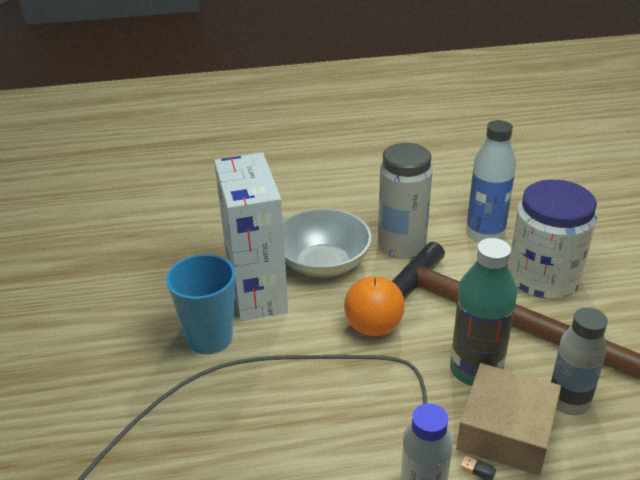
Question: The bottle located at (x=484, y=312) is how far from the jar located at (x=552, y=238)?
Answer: Around 164 millimeters

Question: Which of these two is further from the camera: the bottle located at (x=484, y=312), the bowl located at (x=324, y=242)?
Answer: The bowl

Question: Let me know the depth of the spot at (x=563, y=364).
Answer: Around 719 millimeters

